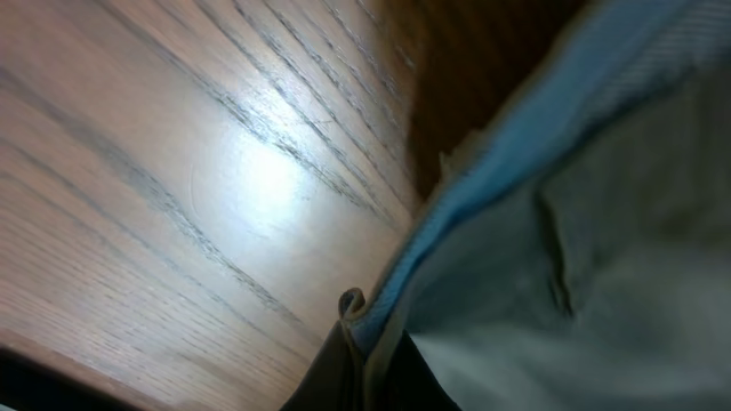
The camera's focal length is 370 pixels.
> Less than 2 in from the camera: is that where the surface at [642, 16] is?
no
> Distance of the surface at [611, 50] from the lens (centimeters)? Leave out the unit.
9.9
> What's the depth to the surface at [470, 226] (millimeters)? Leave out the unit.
130
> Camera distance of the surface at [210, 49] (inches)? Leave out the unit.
4.1
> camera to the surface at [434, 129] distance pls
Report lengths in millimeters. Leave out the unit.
115
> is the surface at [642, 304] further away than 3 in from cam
yes
